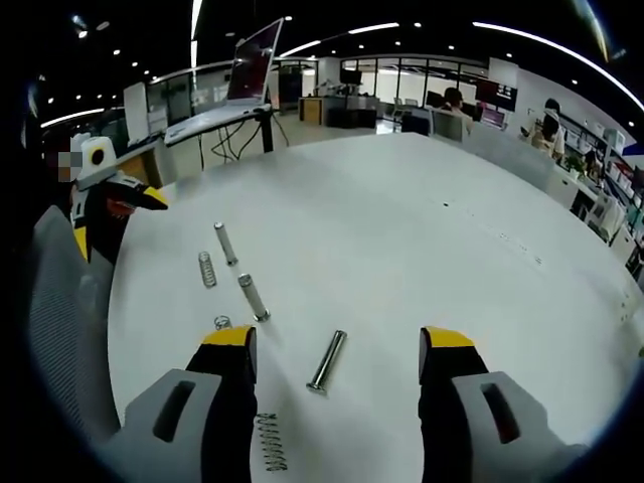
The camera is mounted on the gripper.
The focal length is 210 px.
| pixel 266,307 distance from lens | 201 mm |
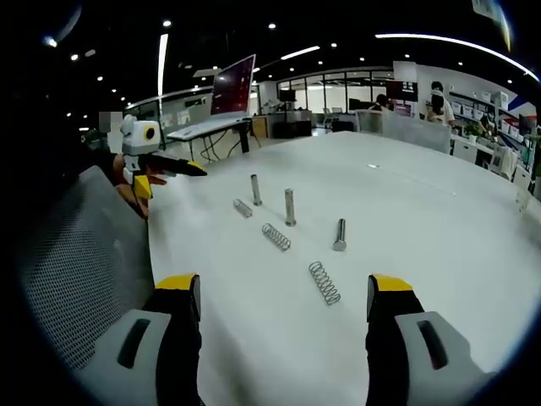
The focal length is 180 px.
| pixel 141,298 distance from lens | 170 mm |
